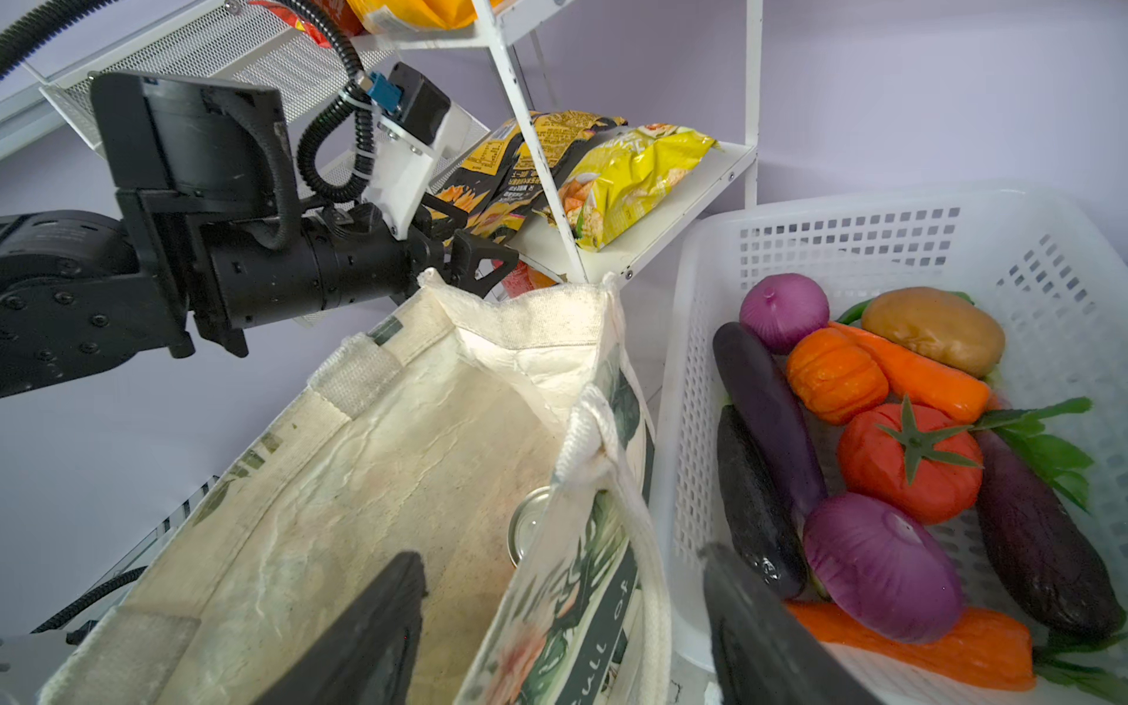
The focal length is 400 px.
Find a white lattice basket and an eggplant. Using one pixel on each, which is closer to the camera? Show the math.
White lattice basket: at (996, 241), depth ≈ 31.3 cm
Eggplant: at (765, 539), depth ≈ 27.0 cm
Depths: 27.0 < 31.3
Closer to the camera: eggplant
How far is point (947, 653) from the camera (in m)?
0.215
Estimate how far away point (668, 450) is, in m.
0.273
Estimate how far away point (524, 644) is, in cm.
13.1
